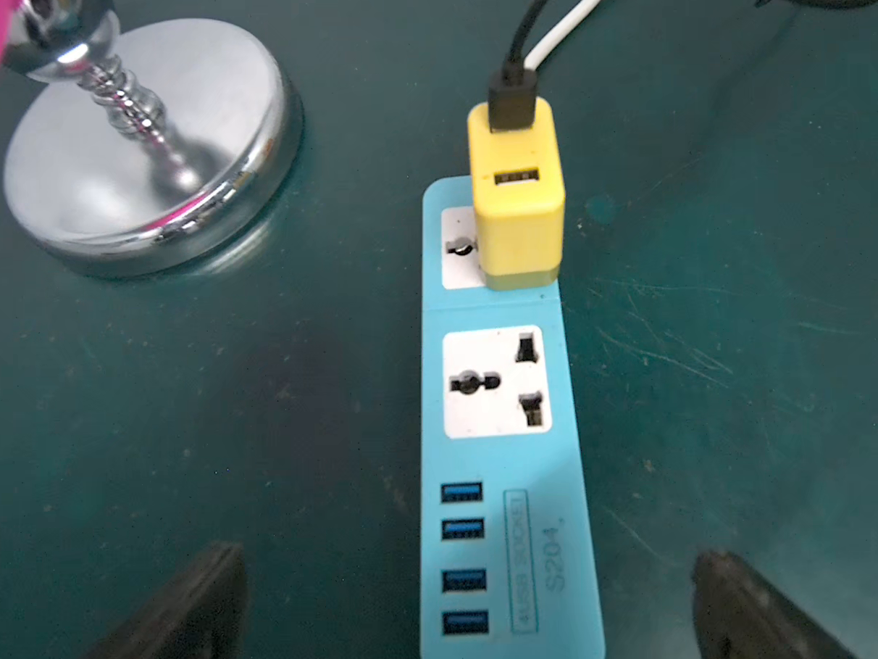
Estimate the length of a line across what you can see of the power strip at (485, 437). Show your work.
Real span ~ 4.7 cm
Edge pixels: (421, 437), (578, 437)
Span in pixels = 578 - 421 = 157 px
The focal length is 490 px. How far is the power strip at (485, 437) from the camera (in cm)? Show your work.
Distance = focal length * real span / span in pixels = 490 * 4.7 / 157 = 14.7 cm
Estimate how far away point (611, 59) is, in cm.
24.7
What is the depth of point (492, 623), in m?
0.13
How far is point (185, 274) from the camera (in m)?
0.23
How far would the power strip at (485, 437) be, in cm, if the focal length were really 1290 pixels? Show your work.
Distance = focal length * real span / span in pixels = 1290 * 4.7 / 157 = 38.6 cm
